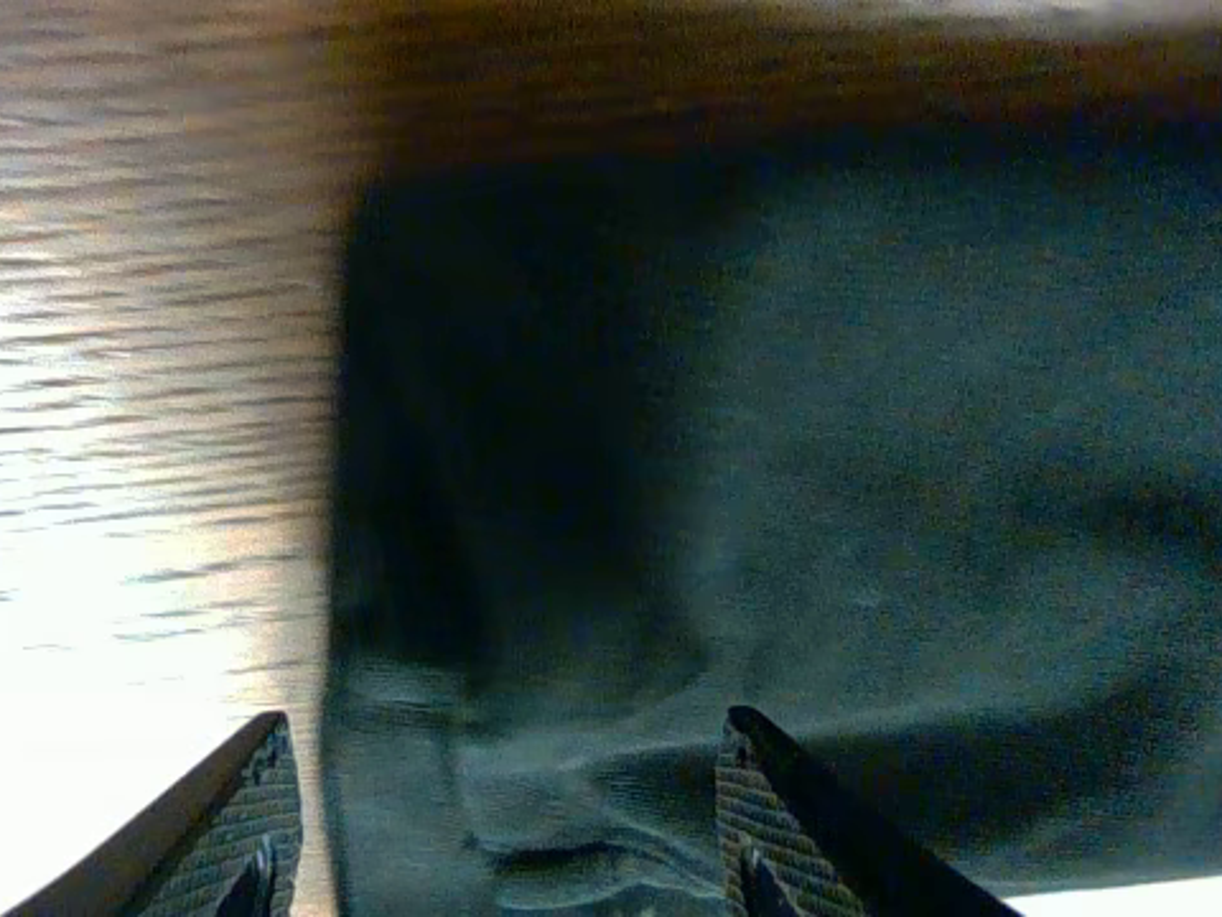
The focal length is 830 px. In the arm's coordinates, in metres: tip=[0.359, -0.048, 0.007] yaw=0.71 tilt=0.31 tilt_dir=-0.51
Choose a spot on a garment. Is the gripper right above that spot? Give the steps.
Garment: pixel (831, 436)
Spot straight below the gripper: (499, 693)
Error right in the picture ≈ 0.034 m
Error up in the picture ≈ 0.034 m
Picture right, in the arm's axes = (cos(yaw), sin(yaw)) = (cos(0.71), sin(0.71)) = (0.758, 0.652)
Picture up, in the arm's axes = (-sin(yaw), cos(yaw)) = (-0.652, 0.758)
Move = error right * picture right + error up * picture up = 0.034 * (0.758, 0.652) + 0.034 * (-0.652, 0.758) = (0.004, 0.048) m
Target = tip + move = (0.359, -0.048) + (0.004, 0.048) = (0.363, 0.000) m
Length of the move = sqrt(0.004^2 + 0.048^2) = 0.048 m
Lined up (within 0.02 m)? 0.048 >= 0.02, so no
